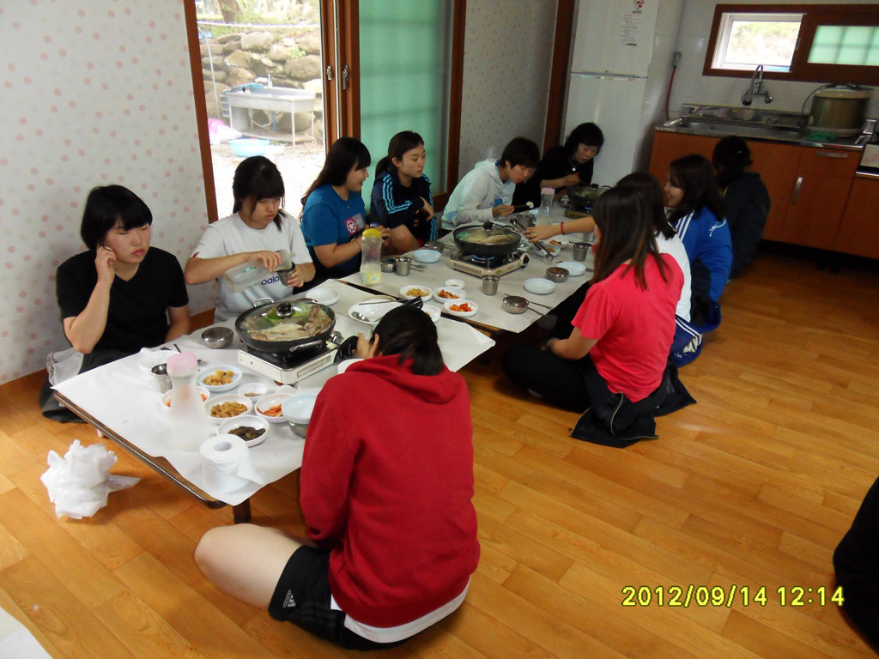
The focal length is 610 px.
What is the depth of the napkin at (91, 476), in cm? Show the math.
Edge pixels: (49, 499), (114, 452)
Actual span: about 23.4 cm
Span in pixels = sqrt((114 - 49)^2 + (499 - 452)^2) = 80 px
Depth = focal length * actual span / span in pixels = 610 * 23.4 / 80 = 178.4 cm
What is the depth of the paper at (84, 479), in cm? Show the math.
Edge pixels: (49, 501), (114, 453)
Actual span: about 23.5 cm
Span in pixels = sqrt((114 - 49)^2 + (501 - 453)^2) = 81 px
Depth = focal length * actual span / span in pixels = 610 * 23.5 / 81 = 177.0 cm
